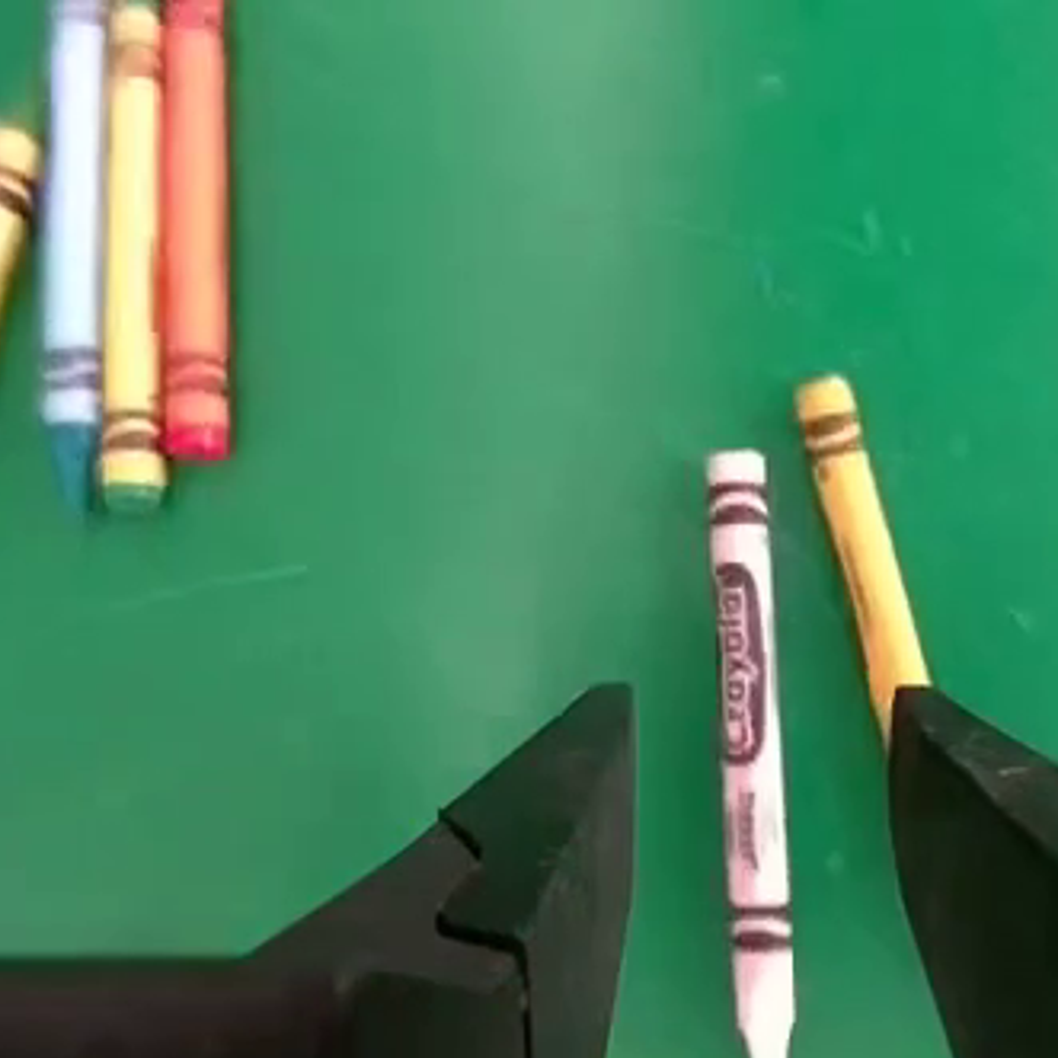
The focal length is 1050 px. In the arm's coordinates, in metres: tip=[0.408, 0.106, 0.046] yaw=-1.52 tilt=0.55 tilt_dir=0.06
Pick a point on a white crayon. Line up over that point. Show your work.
White crayon: pixel (743, 768)
Spot straight below the gripper: (758, 752)
Error right in the picture ≈ -0.002 m
Error up in the picture ≈ -0.003 m
Picture right, in the arm's axes = (cos(yaw), sin(yaw)) = (cos(-1.52), sin(-1.52)) = (0.051, -0.999)
Picture up, in the arm's axes = (-sin(yaw), cos(yaw)) = (0.999, 0.051)
Move = error right · picture right + error up · picture up = -0.002 · (0.051, -0.999) + (-0.003) · (0.999, 0.051) = (-0.003, 0.002) m
New position = tip + move = (0.408, 0.106) + (-0.003, 0.002) = (0.405, 0.108) m
Length of the move = √((-0.003)² + 0.002²) = 0.004 m
Already lined up (within 0.02 m)? 0.004 < 0.02, so yes
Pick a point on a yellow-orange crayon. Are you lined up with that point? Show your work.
Yellow-orange crayon: pixel (861, 560)
Spot straight below the gripper: (758, 752)
Error right in the picture ≈ 0.015 m
Error up in the picture ≈ 0.027 m
Picture right, in the arm's axes = (cos(yaw), sin(yaw)) = (cos(-1.52), sin(-1.52)) = (0.051, -0.999)
Picture up, in the arm's axes = (-sin(yaw), cos(yaw)) = (0.999, 0.051)
Move = error right · picture right + error up · picture up = 0.015 · (0.051, -0.999) + 0.027 · (0.999, 0.051) = (0.028, -0.014) m
New position = tip + move = (0.408, 0.106) + (0.028, -0.014) = (0.436, 0.092) m
Length of the move = √(0.028² + (-0.014)²) = 0.031 m
Lined up (within 0.02 m)? 0.031 ≥ 0.02, so no
